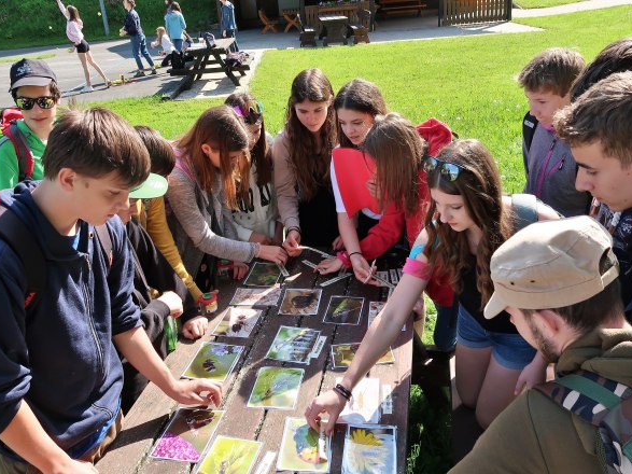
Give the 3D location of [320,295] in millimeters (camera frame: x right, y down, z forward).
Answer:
(24, 324, 3160)

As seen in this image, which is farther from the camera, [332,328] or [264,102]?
[264,102]

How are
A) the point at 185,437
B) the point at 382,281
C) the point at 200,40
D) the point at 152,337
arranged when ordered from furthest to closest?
the point at 200,40
the point at 382,281
the point at 152,337
the point at 185,437

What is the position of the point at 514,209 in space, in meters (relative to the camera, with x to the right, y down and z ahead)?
(0.86, -0.12, 2.48)

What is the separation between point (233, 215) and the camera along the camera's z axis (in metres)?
3.86

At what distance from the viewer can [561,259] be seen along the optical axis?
4.85 ft

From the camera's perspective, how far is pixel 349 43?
19.0 meters

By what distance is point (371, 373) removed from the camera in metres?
2.49

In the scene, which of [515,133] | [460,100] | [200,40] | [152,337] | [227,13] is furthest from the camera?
[227,13]

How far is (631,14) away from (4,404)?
21.1 meters

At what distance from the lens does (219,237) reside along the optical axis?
11.5 feet

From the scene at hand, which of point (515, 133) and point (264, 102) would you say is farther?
point (264, 102)

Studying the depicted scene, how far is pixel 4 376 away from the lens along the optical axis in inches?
70.3

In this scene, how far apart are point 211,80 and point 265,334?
12876 mm

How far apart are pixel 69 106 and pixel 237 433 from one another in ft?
5.06

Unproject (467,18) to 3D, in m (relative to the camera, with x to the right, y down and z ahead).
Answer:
(5.74, -8.24, 21.54)

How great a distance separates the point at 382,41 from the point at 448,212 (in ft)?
57.7

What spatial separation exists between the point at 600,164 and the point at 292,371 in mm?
1510

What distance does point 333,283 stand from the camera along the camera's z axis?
3292 millimetres

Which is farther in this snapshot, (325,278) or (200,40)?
(200,40)

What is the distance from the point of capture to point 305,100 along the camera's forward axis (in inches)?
153

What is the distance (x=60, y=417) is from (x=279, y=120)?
7.82 metres

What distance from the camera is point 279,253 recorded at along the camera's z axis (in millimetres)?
3560
